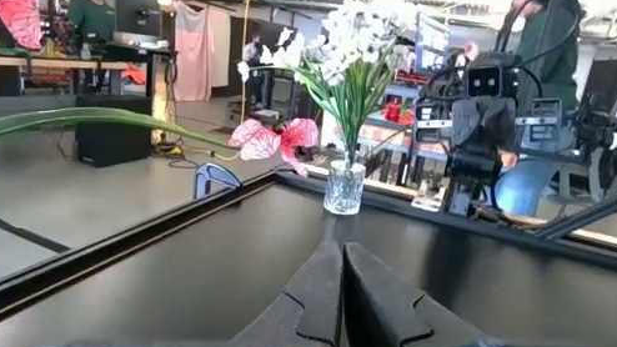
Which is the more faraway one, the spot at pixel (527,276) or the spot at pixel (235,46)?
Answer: the spot at pixel (235,46)
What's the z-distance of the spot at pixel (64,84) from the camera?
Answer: 3559 millimetres
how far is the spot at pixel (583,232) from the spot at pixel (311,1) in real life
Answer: 4562 millimetres
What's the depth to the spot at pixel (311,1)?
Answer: 4748 millimetres
